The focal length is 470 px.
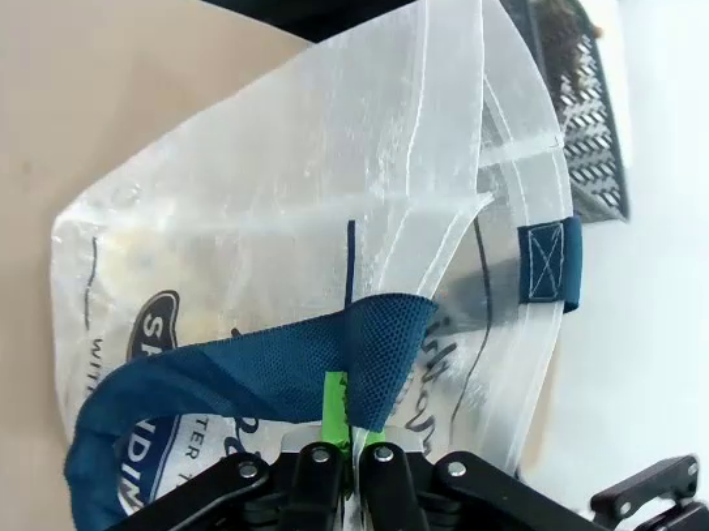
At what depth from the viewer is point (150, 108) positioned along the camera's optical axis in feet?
1.11

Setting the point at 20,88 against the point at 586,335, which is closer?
the point at 20,88

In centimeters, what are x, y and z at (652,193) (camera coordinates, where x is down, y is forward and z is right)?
(-18.4, 104.0, 76.0)

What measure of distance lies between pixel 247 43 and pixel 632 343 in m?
1.07

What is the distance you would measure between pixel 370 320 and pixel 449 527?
59 mm

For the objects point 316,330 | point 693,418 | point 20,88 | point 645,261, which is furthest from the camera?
point 645,261

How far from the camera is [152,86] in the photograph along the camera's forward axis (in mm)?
337

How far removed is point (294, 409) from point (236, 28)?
0.35 metres

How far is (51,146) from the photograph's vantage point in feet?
0.95

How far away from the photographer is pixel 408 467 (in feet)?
0.33

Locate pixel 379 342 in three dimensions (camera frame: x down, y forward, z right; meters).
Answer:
(0.021, 0.128, 0.007)

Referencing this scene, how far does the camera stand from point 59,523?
0.979 feet

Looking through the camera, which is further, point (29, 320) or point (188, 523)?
point (29, 320)

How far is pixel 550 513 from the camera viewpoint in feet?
0.27

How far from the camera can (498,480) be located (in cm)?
9.5

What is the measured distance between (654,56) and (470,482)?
55.89 inches

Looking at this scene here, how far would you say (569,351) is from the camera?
112.3 cm

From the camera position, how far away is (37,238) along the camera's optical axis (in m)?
0.29

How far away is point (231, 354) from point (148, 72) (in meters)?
0.28

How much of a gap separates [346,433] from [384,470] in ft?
0.07

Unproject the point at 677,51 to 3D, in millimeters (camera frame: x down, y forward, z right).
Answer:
(-591, 1000, 886)

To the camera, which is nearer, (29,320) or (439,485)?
(439,485)

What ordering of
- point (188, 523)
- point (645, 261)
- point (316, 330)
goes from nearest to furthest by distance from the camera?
point (188, 523)
point (316, 330)
point (645, 261)
